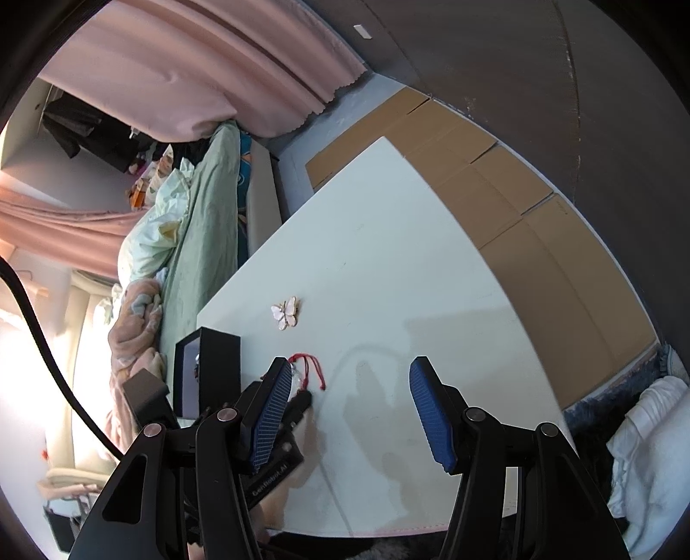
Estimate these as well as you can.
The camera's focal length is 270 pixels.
How far is point (244, 139) beyond point (552, 188) as seen from the camera?
1) 0.656 m 2) 0.235 m 3) 0.392 m 4) 1.097 m
Answer:
1
Quick sanity check: point (217, 215) more than 0.3 m out from the camera?
1) Yes 2) No
Answer:
1
Is point (239, 274) set back farther from the camera than point (355, 227)?
1) No 2) Yes
Answer:
2
Find the depth of point (324, 181).
1) 1.517 m 2) 1.079 m
Answer:
2
What's the camera's distance to point (181, 161)?
1) 0.443 m 2) 1.050 m 3) 0.682 m
Answer:
2
